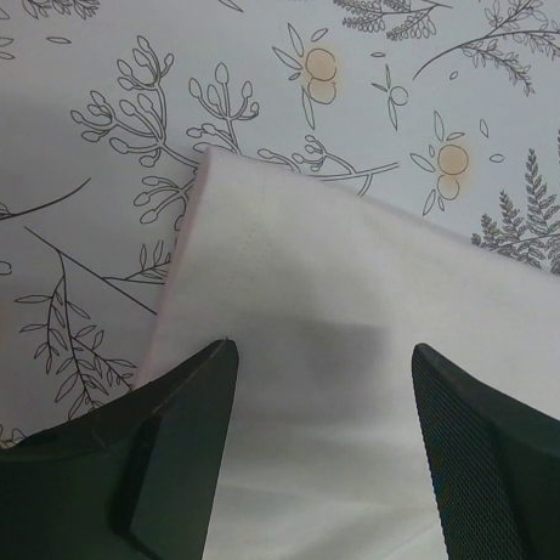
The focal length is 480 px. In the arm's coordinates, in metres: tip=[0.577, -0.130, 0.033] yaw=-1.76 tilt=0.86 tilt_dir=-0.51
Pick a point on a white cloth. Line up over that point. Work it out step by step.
White cloth: at (324, 282)
Going straight down, the gripper lands at: (308, 346)
Gap right in the picture ≈ 0.006 m
Gap up in the picture ≈ 0.023 m
Picture right, in the arm's axes = (cos(yaw), sin(yaw)) = (cos(-1.76), sin(-1.76)) = (-0.188, -0.982)
Picture up, in the arm's axes = (-sin(yaw), cos(yaw)) = (0.982, -0.188)
Move = gap right × picture right + gap up × picture up = 0.006 × (-0.188, -0.982) + 0.023 × (0.982, -0.188) = (0.021, -0.010) m
Goal = tip + move = (0.577, -0.130) + (0.021, -0.010) = (0.598, -0.140) m
Distance to move = √(0.021² + (-0.010)²) = 0.023 m
Already lined up (within 0.02 m)? 0.023 ≥ 0.02, so no
